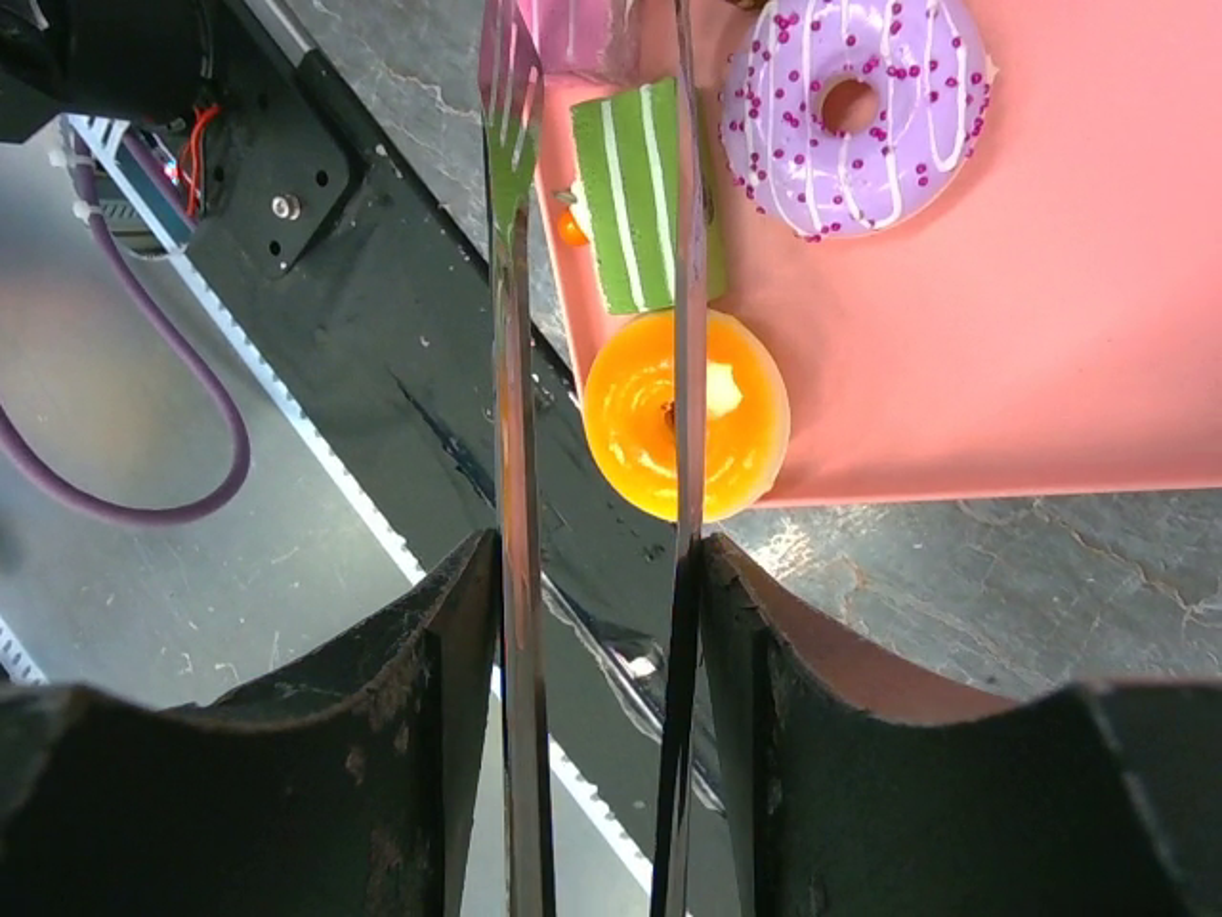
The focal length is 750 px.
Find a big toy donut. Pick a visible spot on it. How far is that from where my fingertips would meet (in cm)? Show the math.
Where the fingertips would meet: pixel (597, 549), depth ≈ 14.9 cm
Big toy donut: pixel (829, 182), depth ≈ 19.6 cm
Forward = object depth − fingertip depth = 19.6 − 14.9 = 4.7 cm
Right of the fingertips ≈ 6.1 cm
Down from the fingertips ≈ -9.1 cm
Straight-line distance = √(forward² + right² + down²) = √(4.7² + 6.1² + (-9.1)²) = 11.9 cm
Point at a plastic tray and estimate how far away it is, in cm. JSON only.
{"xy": [1016, 342], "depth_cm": 21.7}
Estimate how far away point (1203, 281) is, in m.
0.20
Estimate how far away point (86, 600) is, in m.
0.46
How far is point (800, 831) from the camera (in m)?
0.08
